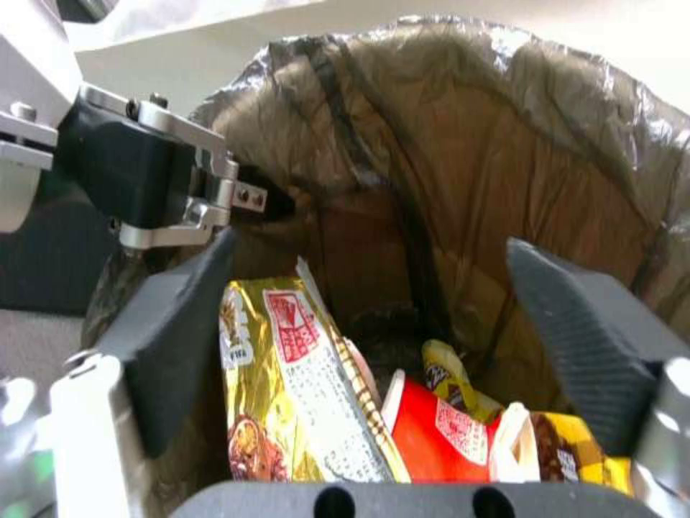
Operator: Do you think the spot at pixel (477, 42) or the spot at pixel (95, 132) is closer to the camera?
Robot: the spot at pixel (95, 132)
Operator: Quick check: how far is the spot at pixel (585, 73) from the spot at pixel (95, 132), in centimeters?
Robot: 20.4 cm
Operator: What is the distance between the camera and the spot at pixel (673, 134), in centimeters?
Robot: 14.8 cm
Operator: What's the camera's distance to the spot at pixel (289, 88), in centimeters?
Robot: 18.8 cm
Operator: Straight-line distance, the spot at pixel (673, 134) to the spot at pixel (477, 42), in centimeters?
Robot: 8.8 cm
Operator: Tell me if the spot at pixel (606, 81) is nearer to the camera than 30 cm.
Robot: yep
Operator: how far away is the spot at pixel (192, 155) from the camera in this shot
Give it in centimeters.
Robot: 15.1 cm
